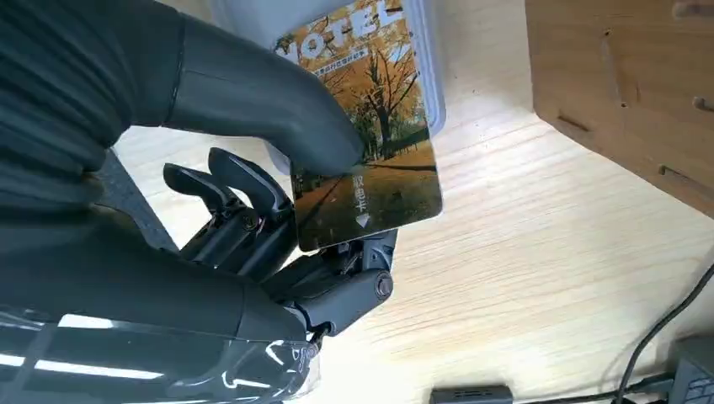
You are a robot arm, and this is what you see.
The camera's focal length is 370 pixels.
Operator: Which sits in front relative to the camera, the surface at [488, 362] or the surface at [196, 221]?
Robot: That's the surface at [196, 221].
Operator: Distance of the surface at [196, 221] relative to the surface at [488, 362]?
Robot: It comes to 27.0 centimetres.
Operator: How far away does the surface at [617, 69] sit from the point where this was shot?
Robot: Roughly 13.7 centimetres from the viewpoint.
Operator: Which one is closer up, the surface at [412, 315] or the surface at [407, 207]?
Robot: That would be the surface at [407, 207].
